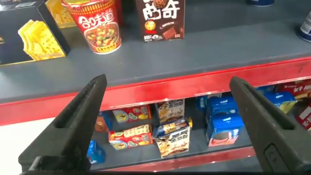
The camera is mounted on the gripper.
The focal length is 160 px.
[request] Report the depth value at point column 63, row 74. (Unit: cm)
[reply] roughly 29.7 cm
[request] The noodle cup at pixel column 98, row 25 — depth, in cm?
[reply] roughly 28.1 cm
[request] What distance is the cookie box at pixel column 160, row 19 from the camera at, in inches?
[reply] roughly 12.3 in
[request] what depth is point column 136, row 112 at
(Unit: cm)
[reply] roughly 62.2 cm
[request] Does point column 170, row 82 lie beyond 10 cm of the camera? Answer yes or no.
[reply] yes
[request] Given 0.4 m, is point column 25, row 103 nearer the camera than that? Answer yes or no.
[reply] yes
